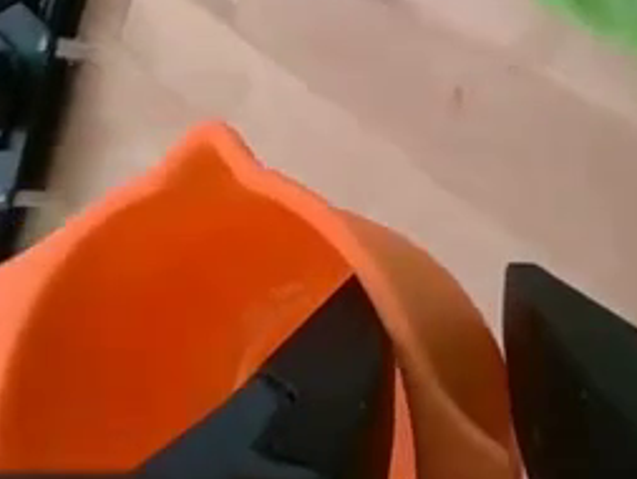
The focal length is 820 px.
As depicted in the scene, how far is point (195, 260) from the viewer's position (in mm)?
126

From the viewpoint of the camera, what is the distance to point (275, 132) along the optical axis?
1.206ft

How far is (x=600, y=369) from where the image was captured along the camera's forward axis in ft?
0.233

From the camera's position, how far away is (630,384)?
0.223 feet

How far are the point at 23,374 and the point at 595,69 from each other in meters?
0.186

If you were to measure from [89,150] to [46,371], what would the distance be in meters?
0.407

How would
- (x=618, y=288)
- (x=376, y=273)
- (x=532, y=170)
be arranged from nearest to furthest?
(x=376, y=273), (x=618, y=288), (x=532, y=170)

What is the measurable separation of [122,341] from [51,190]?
452 millimetres

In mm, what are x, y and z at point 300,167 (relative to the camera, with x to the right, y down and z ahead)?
(-7, -31, 353)

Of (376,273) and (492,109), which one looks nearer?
(376,273)

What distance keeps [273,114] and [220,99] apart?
46 mm

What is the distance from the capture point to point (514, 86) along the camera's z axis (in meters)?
0.265

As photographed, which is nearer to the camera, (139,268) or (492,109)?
(139,268)

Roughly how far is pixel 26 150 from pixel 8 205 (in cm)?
4.0

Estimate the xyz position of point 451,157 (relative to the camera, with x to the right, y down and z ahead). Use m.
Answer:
(0.048, -0.029, 0.286)

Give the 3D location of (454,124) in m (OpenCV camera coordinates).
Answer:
(0.048, -0.041, 0.285)

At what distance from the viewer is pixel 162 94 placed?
0.447m

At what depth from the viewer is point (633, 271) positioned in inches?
9.15

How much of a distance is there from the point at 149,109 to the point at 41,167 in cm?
13.8

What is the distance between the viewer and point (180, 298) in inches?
5.09

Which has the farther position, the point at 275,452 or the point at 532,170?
the point at 532,170

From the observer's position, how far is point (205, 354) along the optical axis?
5.25 inches

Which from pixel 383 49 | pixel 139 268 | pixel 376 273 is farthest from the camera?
pixel 383 49
